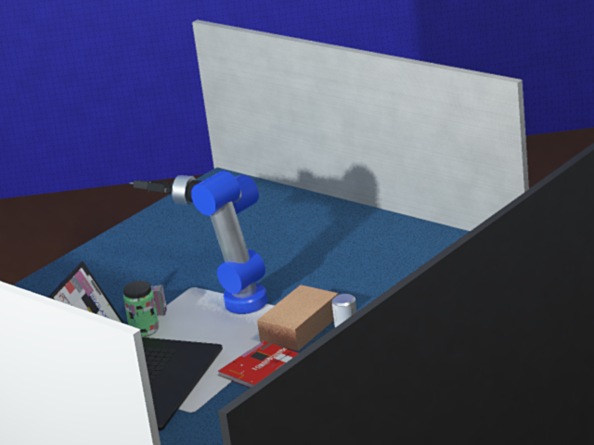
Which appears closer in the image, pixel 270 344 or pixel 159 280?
pixel 270 344

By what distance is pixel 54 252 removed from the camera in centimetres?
616.2

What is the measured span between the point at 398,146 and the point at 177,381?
37.33 inches

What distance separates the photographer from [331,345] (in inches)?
134.49

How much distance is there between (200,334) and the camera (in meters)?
4.128

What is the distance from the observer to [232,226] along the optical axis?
4133 mm

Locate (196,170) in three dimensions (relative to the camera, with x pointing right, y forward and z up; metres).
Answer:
(-0.380, 6.606, 0.198)

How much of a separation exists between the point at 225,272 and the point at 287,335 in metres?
0.262

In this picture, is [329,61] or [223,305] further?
[329,61]

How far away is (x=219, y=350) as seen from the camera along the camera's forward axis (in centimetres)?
403.1

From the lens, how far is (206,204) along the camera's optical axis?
4.107m

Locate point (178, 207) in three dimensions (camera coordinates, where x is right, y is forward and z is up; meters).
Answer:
(-0.323, 4.773, 0.042)

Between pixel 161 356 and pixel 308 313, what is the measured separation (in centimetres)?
35.4

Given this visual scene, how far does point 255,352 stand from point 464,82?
0.852 meters

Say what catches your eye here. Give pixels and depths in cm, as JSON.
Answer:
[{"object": "jar", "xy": [140, 307], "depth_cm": 410.6}]

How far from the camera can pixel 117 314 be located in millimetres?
4115

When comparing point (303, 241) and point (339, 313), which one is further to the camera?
point (303, 241)

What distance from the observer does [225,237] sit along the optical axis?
413.7 cm
